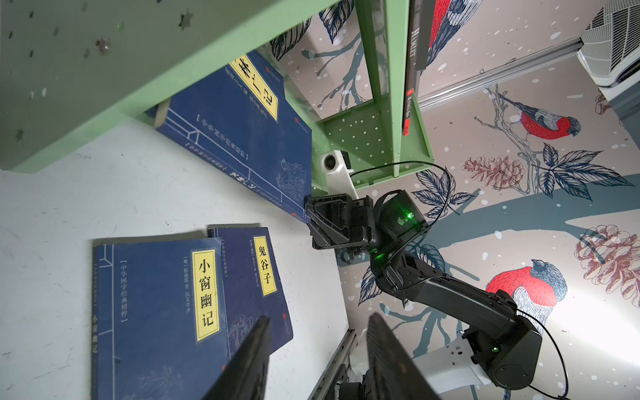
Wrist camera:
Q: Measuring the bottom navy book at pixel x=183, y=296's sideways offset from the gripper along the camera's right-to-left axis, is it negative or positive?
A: Positive
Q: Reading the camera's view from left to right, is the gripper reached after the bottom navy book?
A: Yes
